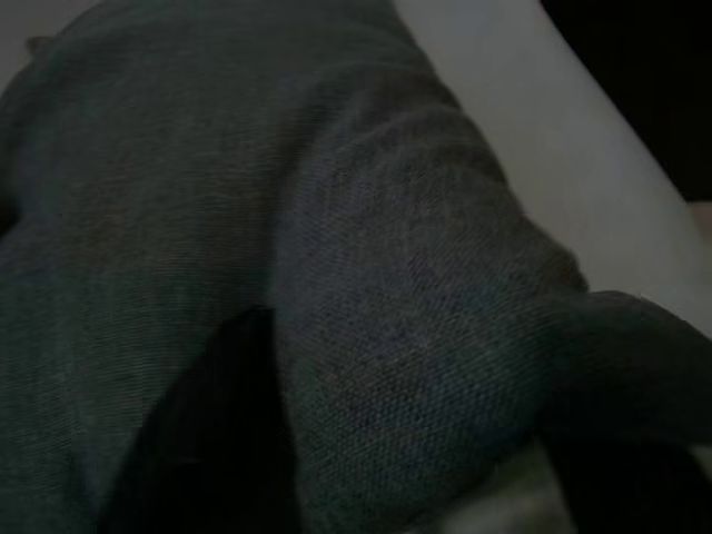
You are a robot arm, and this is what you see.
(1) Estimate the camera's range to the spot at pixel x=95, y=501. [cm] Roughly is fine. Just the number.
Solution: 9
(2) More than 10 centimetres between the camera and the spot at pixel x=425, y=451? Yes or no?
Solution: no
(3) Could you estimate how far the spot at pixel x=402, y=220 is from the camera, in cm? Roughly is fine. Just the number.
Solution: 9
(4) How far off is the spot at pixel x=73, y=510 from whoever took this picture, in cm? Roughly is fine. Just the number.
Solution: 9
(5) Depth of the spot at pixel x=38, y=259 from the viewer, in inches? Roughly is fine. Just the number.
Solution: 5
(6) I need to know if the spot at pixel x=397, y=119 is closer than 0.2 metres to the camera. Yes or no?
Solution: yes
